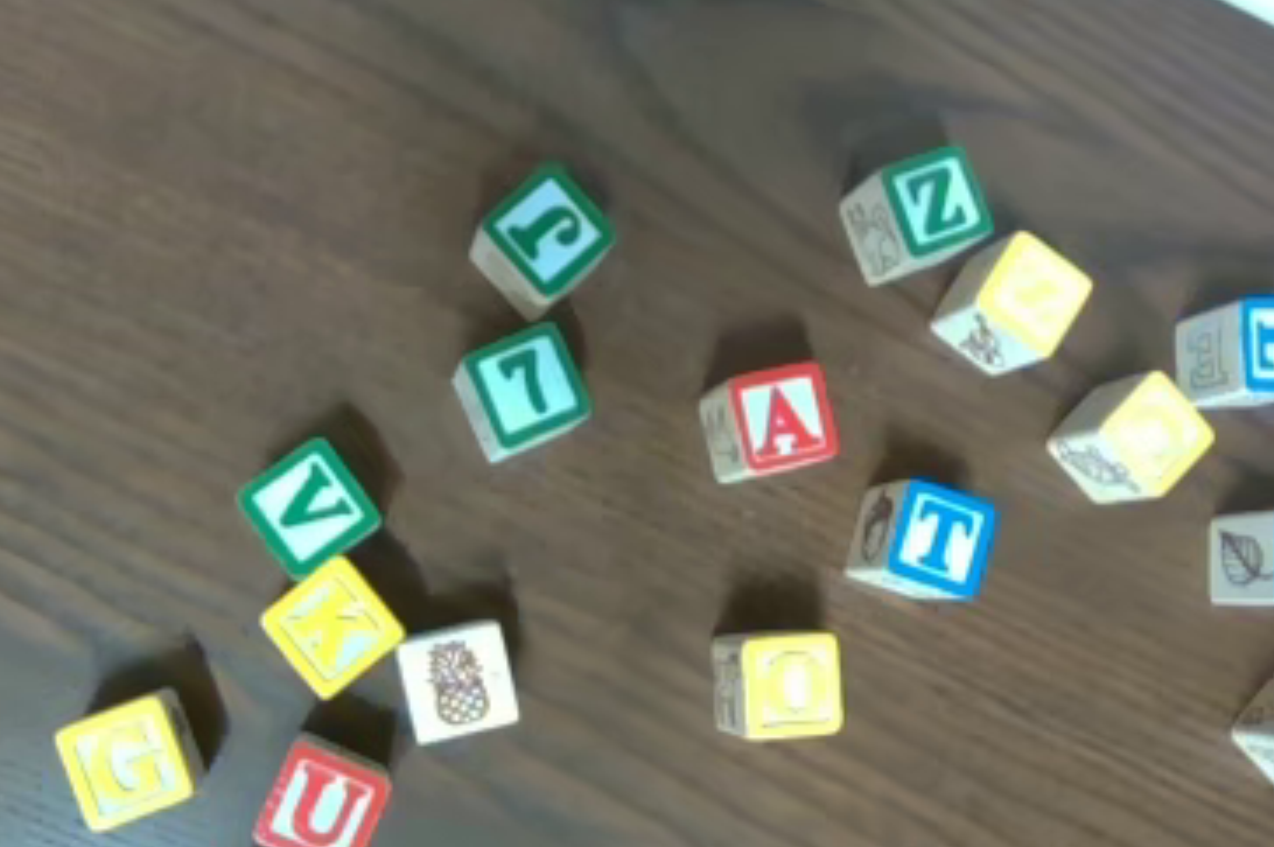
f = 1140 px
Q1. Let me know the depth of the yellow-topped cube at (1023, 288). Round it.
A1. 35 centimeters

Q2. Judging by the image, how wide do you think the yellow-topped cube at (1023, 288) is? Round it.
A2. 4 centimeters

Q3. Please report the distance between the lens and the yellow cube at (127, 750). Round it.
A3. 31 centimeters

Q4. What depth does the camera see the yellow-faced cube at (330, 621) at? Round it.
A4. 32 centimeters

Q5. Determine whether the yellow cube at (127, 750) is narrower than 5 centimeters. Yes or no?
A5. Yes

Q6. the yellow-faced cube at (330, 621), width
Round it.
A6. 3 centimeters

